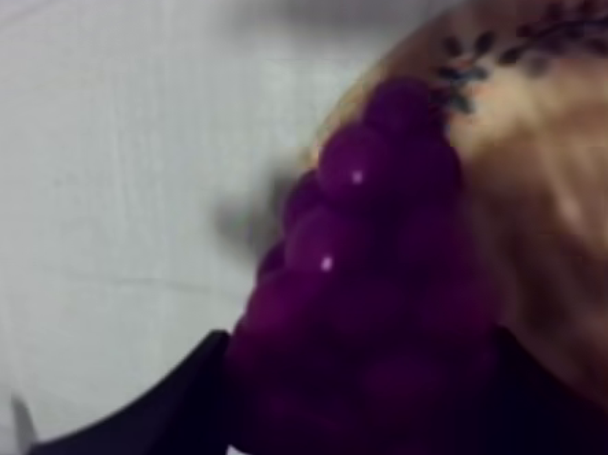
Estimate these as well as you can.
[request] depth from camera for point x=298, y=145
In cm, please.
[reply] 21cm
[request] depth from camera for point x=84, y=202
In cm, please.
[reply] 28cm
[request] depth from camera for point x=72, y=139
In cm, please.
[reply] 27cm
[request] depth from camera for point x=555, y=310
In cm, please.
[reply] 18cm
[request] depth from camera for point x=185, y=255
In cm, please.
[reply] 25cm
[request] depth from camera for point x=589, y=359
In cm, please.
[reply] 18cm
